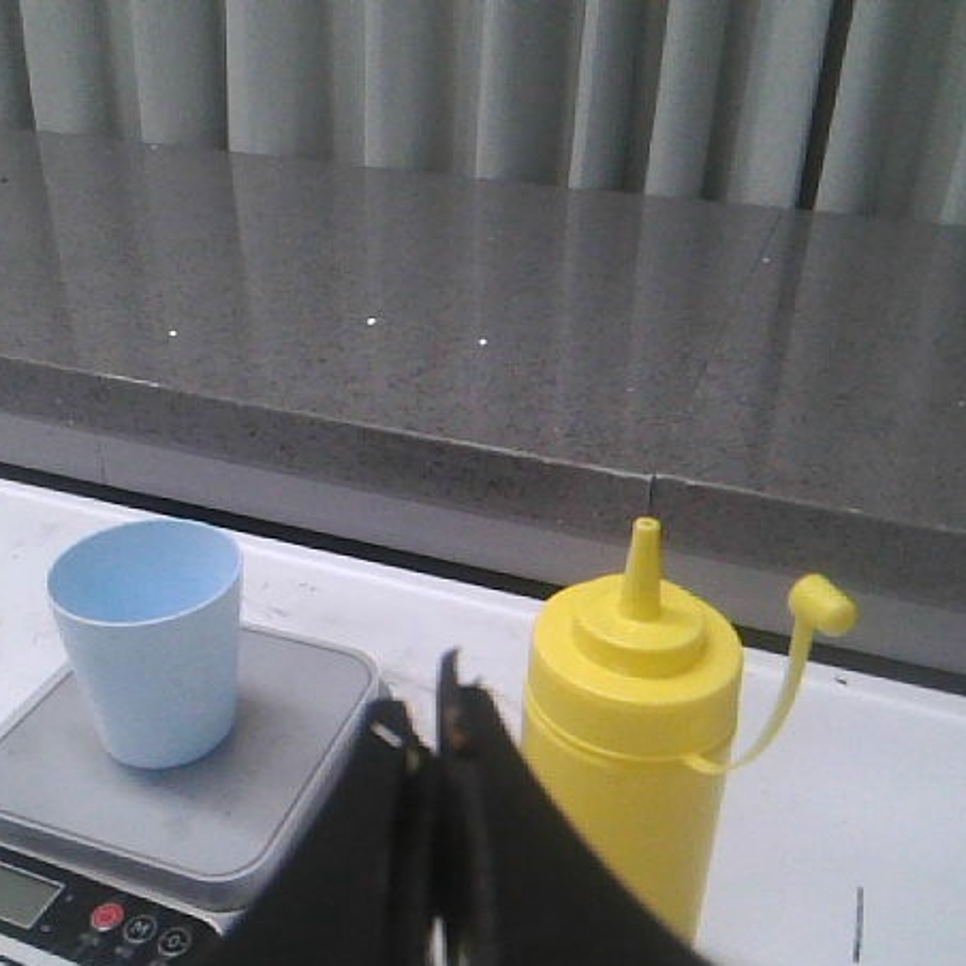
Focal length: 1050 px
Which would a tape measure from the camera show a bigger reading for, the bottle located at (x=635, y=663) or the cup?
the cup

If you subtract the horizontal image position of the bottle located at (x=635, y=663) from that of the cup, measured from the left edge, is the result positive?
no

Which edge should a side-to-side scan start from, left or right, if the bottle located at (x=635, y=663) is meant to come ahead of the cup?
right

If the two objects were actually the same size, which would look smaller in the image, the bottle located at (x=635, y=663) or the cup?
the cup

